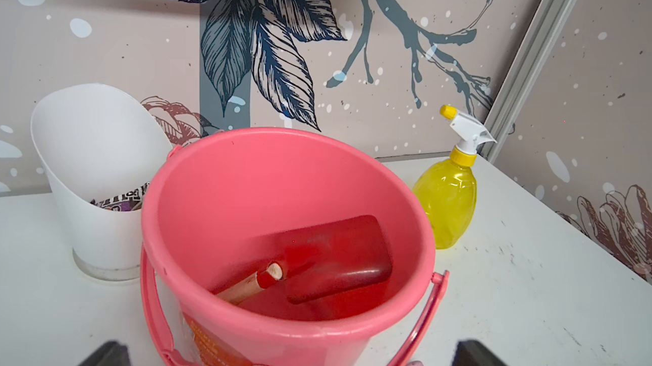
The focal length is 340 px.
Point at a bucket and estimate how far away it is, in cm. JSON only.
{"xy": [254, 182], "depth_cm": 34.2}
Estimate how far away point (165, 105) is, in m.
0.53
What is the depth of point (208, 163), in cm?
30.4
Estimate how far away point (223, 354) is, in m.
0.21
